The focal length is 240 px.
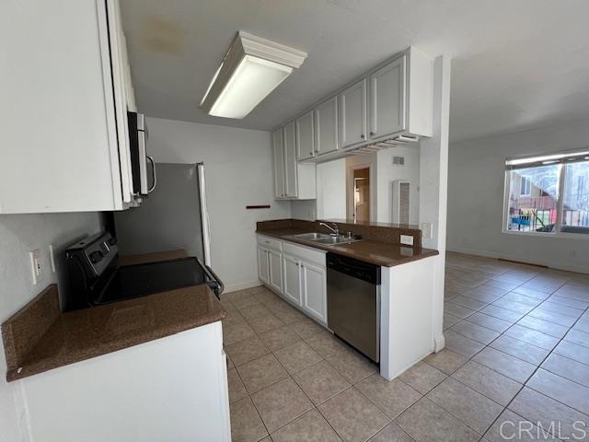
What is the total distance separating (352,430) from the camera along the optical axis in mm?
1455

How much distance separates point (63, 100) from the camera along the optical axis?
74 centimetres

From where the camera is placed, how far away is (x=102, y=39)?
0.76 metres

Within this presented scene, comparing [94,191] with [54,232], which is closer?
[94,191]

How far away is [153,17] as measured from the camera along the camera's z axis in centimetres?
142

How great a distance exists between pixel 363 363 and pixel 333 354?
264mm

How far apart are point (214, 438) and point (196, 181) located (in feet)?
6.98

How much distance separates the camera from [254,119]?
127 inches

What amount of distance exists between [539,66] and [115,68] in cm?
324

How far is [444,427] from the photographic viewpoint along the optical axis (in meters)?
1.45

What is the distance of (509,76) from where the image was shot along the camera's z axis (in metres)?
2.35

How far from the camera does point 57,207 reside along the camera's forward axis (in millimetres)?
752

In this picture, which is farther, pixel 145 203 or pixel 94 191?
pixel 145 203

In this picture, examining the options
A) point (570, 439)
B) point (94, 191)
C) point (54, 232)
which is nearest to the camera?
point (94, 191)

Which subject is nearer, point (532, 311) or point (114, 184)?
point (114, 184)

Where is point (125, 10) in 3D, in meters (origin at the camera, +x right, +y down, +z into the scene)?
(-0.95, -1.18, 1.35)

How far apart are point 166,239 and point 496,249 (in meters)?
6.01

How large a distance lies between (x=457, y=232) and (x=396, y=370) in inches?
190

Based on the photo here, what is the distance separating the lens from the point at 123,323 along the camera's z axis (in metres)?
1.03

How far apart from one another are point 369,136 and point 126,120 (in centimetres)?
185

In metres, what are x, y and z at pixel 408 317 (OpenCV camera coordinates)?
(0.89, 0.75, 1.89)

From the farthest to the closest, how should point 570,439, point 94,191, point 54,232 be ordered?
point 570,439 > point 54,232 > point 94,191

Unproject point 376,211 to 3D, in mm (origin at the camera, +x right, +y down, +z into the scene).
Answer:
(1692, -199, 4953)
